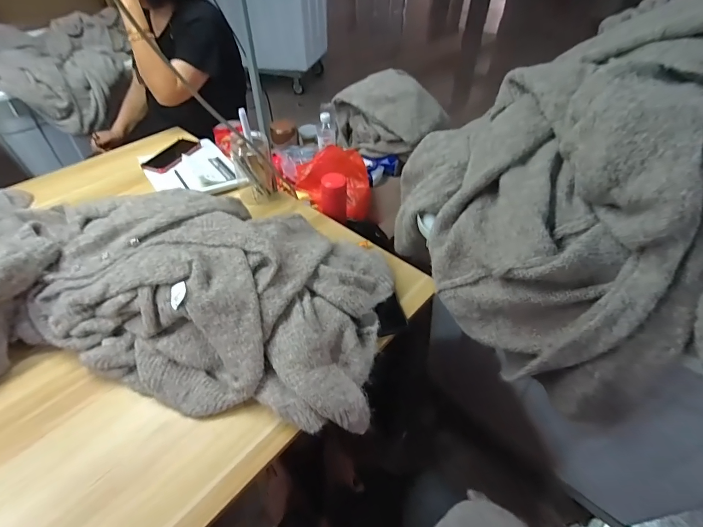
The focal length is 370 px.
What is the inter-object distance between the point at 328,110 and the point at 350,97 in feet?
0.304

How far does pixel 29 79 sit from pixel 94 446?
1.270 metres

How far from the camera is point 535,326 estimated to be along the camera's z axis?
583 millimetres

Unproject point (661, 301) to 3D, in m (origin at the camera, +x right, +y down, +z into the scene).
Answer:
(0.404, 0.050, 0.479)

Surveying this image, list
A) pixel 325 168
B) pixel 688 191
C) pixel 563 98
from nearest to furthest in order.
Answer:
1. pixel 688 191
2. pixel 563 98
3. pixel 325 168

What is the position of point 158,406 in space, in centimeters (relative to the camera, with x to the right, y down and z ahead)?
(-28.6, 21.1, 54.4)

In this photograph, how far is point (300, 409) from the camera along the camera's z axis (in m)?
0.518

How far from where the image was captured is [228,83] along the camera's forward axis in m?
1.255

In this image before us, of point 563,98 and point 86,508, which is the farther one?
point 563,98

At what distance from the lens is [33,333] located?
1.935 ft

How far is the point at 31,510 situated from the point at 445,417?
98.1 centimetres

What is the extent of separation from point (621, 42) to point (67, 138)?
5.636 feet

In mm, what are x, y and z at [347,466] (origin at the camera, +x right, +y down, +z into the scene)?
(-10, 508, 922)

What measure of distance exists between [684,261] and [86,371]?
2.830 ft

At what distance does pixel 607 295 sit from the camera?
1.650ft

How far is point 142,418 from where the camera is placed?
1.750ft

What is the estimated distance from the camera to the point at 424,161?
2.498 feet

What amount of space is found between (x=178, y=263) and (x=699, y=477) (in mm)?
949

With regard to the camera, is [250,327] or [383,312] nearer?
[250,327]

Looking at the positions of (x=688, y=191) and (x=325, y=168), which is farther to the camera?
(x=325, y=168)

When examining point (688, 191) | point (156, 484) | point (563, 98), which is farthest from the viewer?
point (563, 98)

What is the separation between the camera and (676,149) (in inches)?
18.08

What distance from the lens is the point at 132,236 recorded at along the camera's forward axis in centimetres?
61.0
